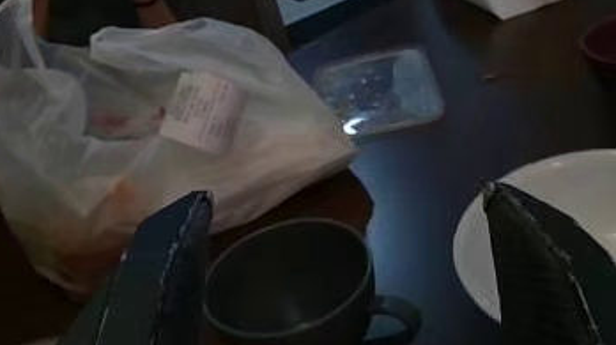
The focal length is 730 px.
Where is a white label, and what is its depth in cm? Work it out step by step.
Pixel: (207, 107)
Edge pixels: (192, 145), (216, 76)
Apparent size = √((216 - 192)² + (145 - 76)²) = 73 px
Physical size ≈ 5.3 cm
Depth = focal length × physical size / apparent size = 730 × 5.3 / 73 = 53.0 cm
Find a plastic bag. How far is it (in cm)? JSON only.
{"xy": [82, 163], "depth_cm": 51.1}
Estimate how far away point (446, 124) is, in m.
0.608
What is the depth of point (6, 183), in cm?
51.0
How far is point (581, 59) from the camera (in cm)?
64.7
